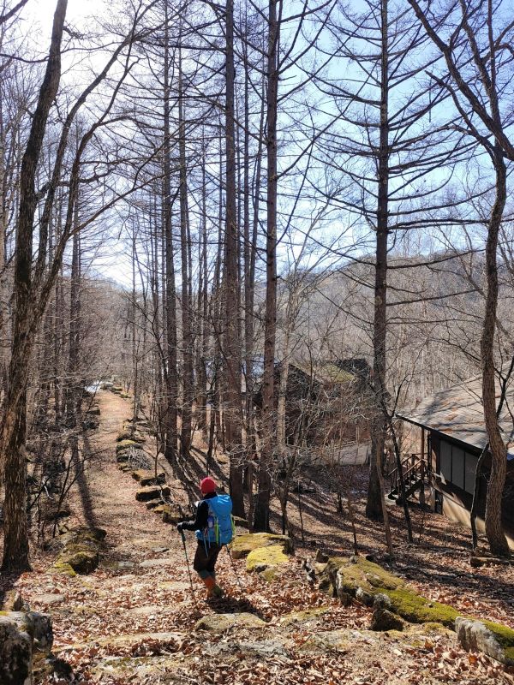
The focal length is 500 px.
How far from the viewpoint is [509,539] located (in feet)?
45.1

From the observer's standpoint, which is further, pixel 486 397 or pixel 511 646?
pixel 486 397

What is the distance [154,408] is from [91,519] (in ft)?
34.1

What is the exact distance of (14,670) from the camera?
3314 millimetres

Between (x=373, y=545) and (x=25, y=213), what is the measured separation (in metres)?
11.1

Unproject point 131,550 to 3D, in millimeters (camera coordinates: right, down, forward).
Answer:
(-2803, 4640, 11141)

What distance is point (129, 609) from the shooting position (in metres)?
6.64

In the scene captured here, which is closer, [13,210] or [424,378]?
[13,210]

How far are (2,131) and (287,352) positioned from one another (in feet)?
30.4

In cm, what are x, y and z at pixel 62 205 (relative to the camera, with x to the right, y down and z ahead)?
(-631, -443, 1616)

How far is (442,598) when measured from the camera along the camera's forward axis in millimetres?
7191

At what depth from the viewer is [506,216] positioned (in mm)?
12172

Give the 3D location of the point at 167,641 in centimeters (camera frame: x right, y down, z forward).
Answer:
(-89, 297, 494)

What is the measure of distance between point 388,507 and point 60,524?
11540 mm

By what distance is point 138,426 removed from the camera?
1030 inches

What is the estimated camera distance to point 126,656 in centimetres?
464

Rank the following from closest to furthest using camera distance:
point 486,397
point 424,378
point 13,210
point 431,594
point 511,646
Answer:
point 511,646 < point 431,594 < point 486,397 < point 13,210 < point 424,378

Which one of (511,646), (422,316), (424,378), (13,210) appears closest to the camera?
(511,646)

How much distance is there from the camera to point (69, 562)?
8930 millimetres

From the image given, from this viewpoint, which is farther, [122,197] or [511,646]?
[122,197]

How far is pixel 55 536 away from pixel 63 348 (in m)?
11.4

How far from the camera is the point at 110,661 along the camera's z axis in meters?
4.45

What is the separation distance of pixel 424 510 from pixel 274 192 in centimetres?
1387
